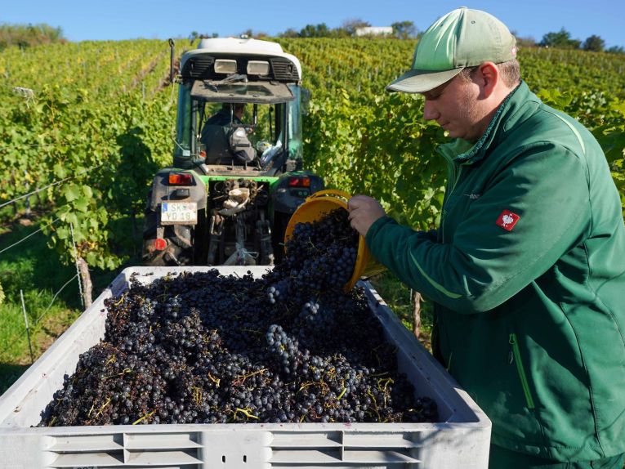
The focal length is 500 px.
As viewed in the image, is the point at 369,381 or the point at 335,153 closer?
the point at 369,381

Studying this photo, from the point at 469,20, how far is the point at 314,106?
8267 millimetres

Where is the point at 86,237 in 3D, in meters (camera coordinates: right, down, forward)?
(-2.24, 0.03, 4.95)

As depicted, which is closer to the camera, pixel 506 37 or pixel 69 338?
pixel 506 37

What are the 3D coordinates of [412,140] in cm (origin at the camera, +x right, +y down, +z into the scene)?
(84, -79, 416)

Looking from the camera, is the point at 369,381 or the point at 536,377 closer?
the point at 536,377

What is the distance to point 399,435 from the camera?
51.3 inches

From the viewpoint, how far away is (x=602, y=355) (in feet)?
4.70

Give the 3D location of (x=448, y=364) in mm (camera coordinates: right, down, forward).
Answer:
(475, 456, 1750)

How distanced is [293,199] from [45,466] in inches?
130

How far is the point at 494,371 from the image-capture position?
1.53m

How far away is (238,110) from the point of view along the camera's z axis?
537cm

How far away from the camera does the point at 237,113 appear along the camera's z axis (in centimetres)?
536

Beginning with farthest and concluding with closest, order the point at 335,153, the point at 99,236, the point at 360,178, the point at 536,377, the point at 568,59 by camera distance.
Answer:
the point at 568,59 → the point at 335,153 → the point at 360,178 → the point at 99,236 → the point at 536,377

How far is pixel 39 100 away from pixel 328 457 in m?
7.00

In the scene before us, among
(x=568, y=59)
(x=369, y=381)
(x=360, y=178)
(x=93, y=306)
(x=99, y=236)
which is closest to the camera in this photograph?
(x=369, y=381)

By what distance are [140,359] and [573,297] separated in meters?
1.50

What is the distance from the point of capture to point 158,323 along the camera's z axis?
211cm

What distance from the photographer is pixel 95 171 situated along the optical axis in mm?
6282

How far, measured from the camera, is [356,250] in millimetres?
1850

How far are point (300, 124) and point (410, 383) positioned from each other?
383 centimetres

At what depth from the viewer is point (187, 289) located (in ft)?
7.73

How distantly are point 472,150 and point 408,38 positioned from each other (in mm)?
57410
